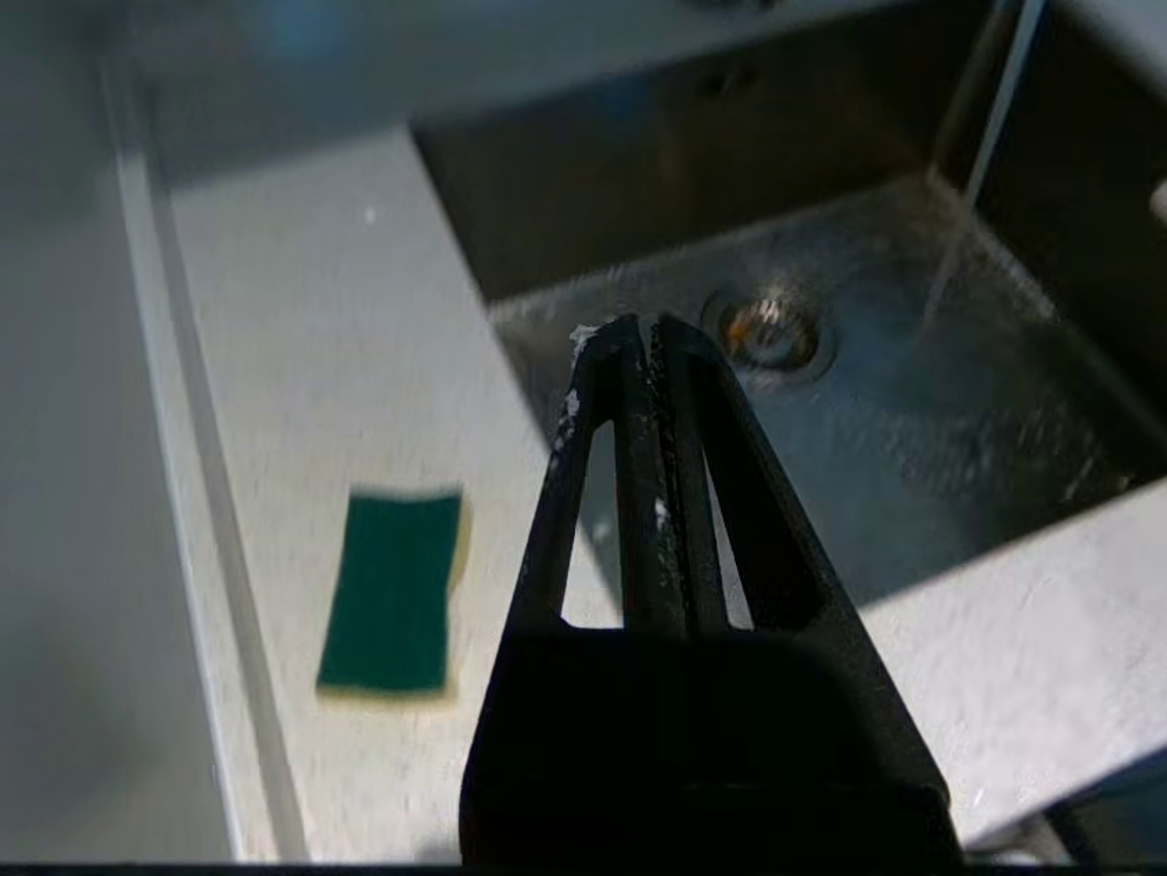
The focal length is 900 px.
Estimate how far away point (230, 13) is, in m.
0.607
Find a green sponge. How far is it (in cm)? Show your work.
Pixel: (391, 591)
Edge pixels: (380, 698), (397, 495)
Span in the image = sqrt((397 - 380)^2 + (698 - 495)^2) = 204 px
Real span: about 10.3 cm
Depth = focal length * real span / span in the image = 900 * 10.3 / 204 = 45.4 cm
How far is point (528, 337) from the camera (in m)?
0.764
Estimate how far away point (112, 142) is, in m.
0.566
